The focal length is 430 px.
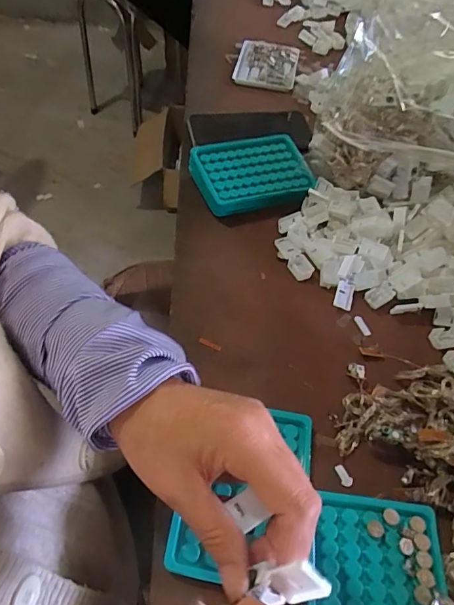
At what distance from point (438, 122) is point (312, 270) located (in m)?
0.20

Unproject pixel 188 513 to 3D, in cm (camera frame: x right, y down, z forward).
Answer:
(-2.0, 11.0, 21.5)

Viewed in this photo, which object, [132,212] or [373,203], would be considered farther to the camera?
[132,212]

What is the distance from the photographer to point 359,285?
1.500ft

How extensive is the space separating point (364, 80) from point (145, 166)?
1265 mm

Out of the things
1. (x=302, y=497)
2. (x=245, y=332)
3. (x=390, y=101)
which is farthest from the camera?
(x=390, y=101)

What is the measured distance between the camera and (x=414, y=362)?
416 mm

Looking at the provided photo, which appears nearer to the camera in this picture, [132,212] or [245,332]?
[245,332]

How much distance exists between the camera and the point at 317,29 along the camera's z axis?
0.84 meters

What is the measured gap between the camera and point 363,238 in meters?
0.47

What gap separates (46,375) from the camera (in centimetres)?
28.2

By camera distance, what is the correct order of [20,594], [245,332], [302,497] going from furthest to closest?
[245,332], [20,594], [302,497]

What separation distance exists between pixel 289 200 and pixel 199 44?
449 millimetres

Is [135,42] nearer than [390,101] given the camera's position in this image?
No

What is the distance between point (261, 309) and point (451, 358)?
0.19m

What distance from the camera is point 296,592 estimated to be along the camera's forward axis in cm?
19.6

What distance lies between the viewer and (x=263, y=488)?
0.20m

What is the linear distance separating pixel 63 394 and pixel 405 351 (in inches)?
12.51

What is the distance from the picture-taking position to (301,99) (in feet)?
2.29

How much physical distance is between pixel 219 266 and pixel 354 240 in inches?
5.70

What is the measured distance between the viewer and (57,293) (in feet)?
1.02

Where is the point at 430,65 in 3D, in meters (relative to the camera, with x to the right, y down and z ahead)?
(0.274, -0.317, 0.636)

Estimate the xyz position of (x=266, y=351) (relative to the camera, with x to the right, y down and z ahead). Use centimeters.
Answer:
(3.7, 4.8, 40.9)
